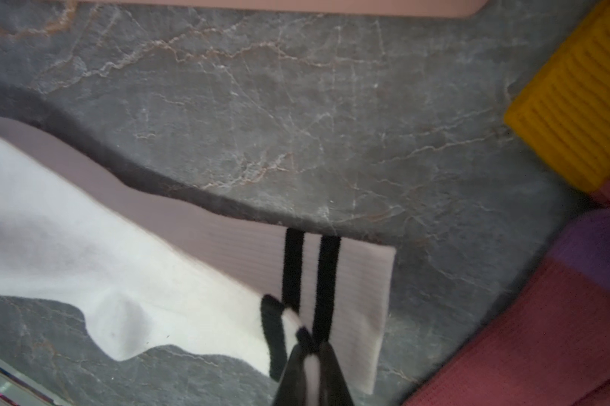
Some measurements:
the matching sock located at (356,271) distance from viewpoint:
12 centimetres.
lateral correction for the matching sock located at (356,271):
2 centimetres right.
the matching sock located at (356,271) offset above or below gripper aim (wrist camera):
1 centimetre up.
